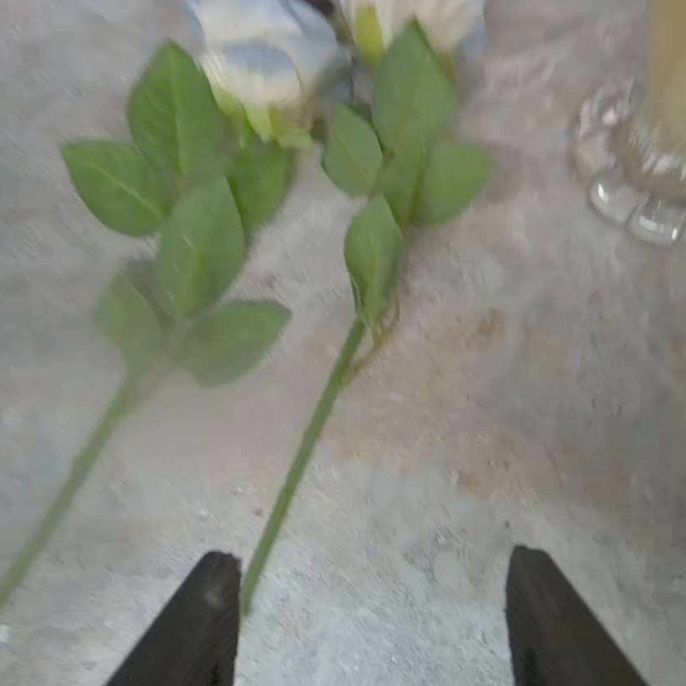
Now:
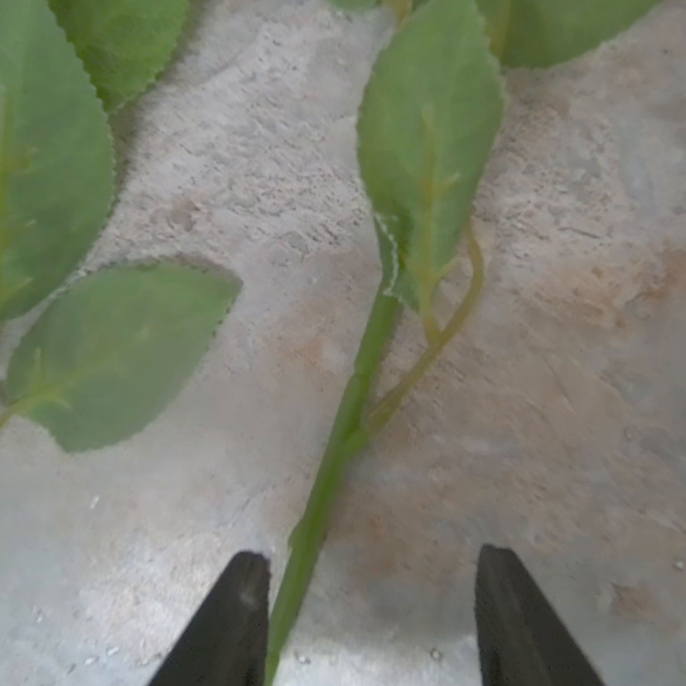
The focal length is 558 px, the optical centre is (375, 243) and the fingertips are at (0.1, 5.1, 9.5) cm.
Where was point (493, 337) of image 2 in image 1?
[407, 346]
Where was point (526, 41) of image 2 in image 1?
[422, 215]
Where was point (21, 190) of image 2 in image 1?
[205, 261]
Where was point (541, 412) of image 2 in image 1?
[428, 383]
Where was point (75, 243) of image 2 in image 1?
[220, 288]
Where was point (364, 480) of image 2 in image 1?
[340, 410]
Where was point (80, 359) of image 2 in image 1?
[213, 343]
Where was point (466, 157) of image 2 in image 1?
[385, 254]
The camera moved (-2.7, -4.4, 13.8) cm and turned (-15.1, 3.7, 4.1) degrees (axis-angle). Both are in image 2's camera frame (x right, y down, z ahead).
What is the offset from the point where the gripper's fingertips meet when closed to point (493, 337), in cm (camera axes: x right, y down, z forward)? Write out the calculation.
Same point in image 1: (407, 346)
Lens distortion: small
Corrected for the turn = (407, 346) rotated by (15.1, -3.7, -4.1) degrees = (373, 196)
Disparity in y = 196 − 337 = -141 px
Pixels from centre = 196 − 243 = -47 px
Depth = (focal length × move down − pixels from centre × move ahead) ÷ disparity = (558 × (-4.4) − (-47) × 13.8) ÷ (-141) = (-2455.2 − (-648.6)) ÷ (-141) = -1806.6 ÷ (-141) = 12.8 cm
Right of the camera ≈ 2.7 cm
Down from the camera ≈ 2.0 cm
From the fingertips = (right, down, depth) − fingertips = (2.7, 2.0, 12.8) − (0.1, 5.1, 9.5) = (2.6, -3.1, 3.3) cm
Between the fingers? no
